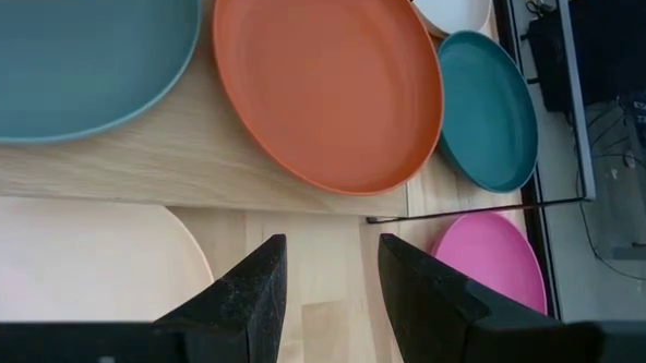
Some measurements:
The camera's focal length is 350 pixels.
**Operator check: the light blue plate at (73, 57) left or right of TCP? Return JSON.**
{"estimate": "left"}

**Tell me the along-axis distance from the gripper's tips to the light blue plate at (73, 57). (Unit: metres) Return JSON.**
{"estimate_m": 0.117}

